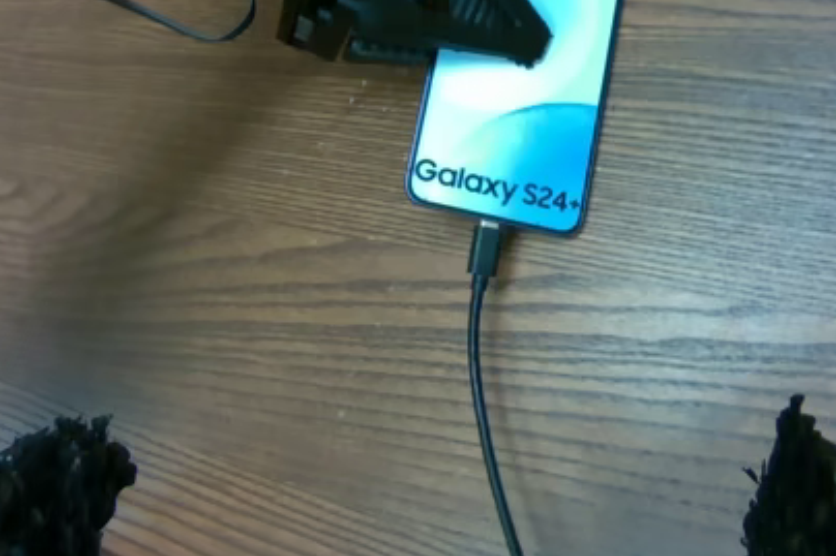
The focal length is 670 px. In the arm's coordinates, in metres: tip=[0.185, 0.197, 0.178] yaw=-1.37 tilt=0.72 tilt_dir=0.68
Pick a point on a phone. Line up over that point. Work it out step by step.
Phone: pixel (501, 164)
Going straight down, the gripper lands at: (620, 390)
Offset right in the picture ≈ -0.044 m
Offset up in the picture ≈ 0.094 m
Picture right, in the arm's axes = (cos(yaw), sin(yaw)) = (cos(-1.37), sin(-1.37)) = (0.199, -0.980)
Picture up, in the arm's axes = (-sin(yaw), cos(yaw)) = (0.980, 0.199)
Move = offset right × picture right + offset up × picture up = -0.044 × (0.199, -0.980) + 0.094 × (0.980, 0.199) = (0.083, 0.062) m
Target = tip + move = (0.185, 0.197) + (0.083, 0.062) = (0.268, 0.259) m
Distance to move = √(0.083² + 0.062²) = 0.104 m
Lined up before the move (within 0.02 m)? 0.104 ≥ 0.02, so no
